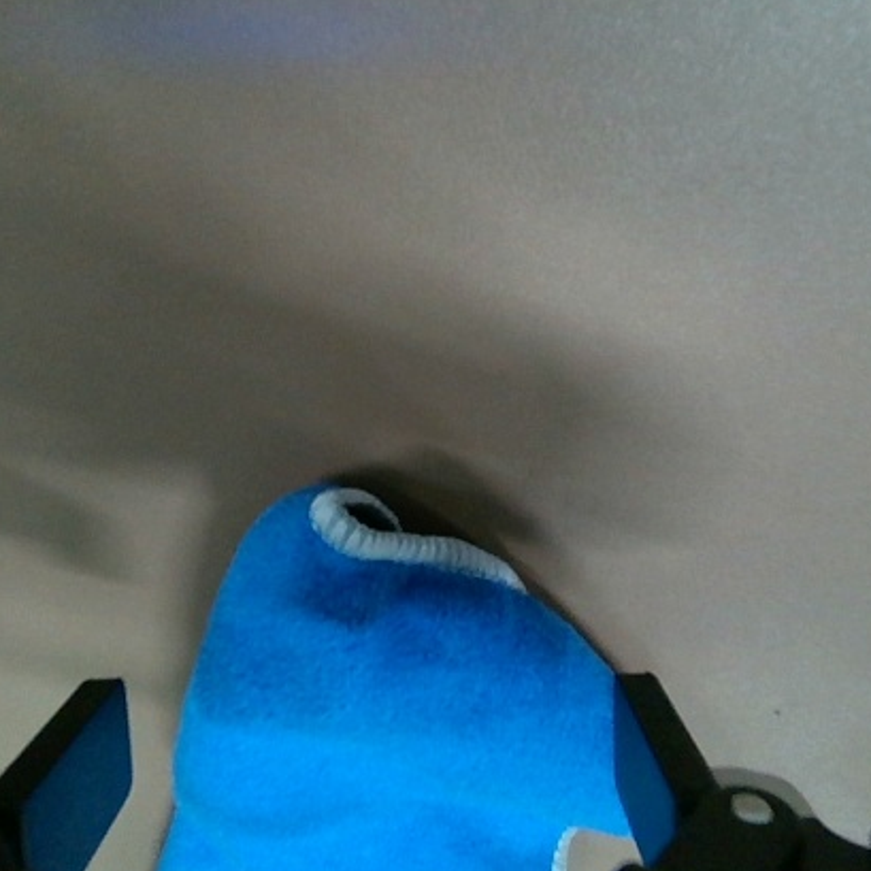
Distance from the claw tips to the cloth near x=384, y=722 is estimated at 1.4 cm.
